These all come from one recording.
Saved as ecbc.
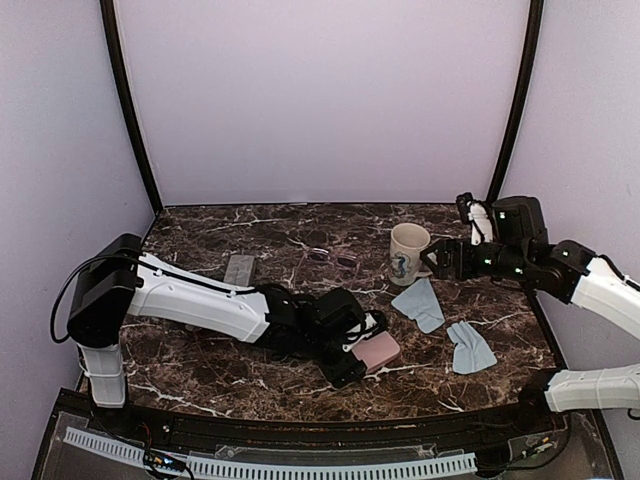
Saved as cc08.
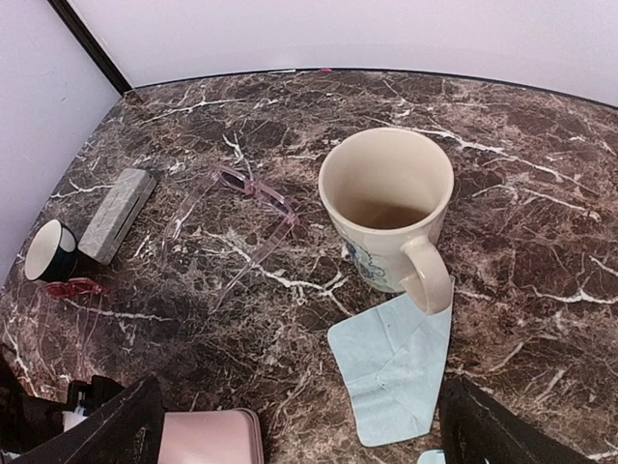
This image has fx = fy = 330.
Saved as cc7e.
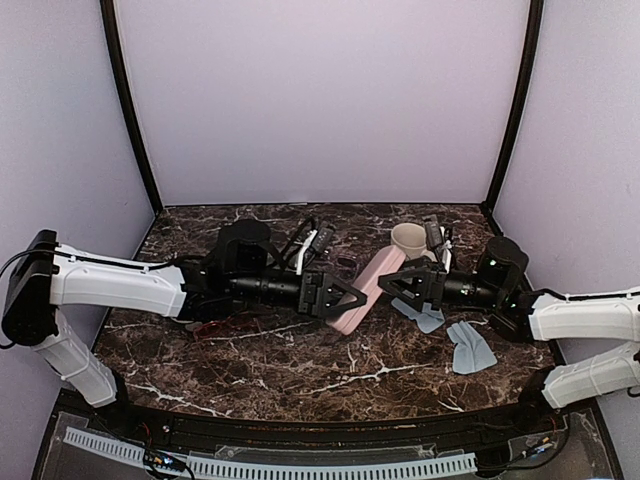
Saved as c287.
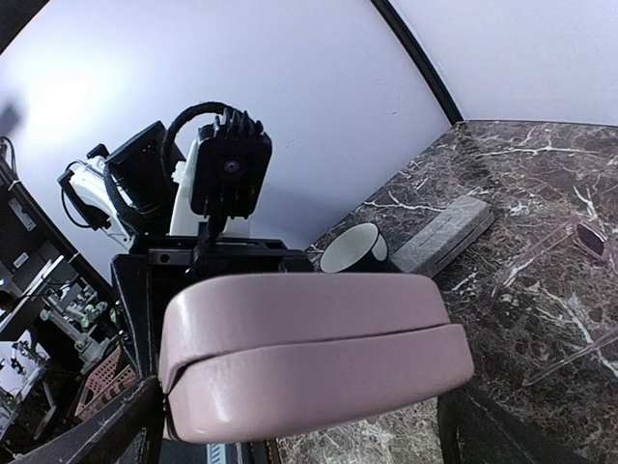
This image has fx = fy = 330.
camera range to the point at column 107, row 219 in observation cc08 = 45.0 centimeters
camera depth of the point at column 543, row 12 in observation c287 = 35.9 centimeters
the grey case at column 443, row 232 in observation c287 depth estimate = 43.7 centimeters
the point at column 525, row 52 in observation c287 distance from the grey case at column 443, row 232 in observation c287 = 40.5 centimeters
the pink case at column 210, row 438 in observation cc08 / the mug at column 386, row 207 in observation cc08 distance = 26.7 centimeters
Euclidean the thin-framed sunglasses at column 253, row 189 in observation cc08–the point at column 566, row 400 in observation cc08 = 42.7 centimeters
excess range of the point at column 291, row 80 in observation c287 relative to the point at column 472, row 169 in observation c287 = 15.8 centimeters
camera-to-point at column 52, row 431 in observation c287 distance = 151.9 centimeters
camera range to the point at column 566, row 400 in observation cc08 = 20.8 centimeters
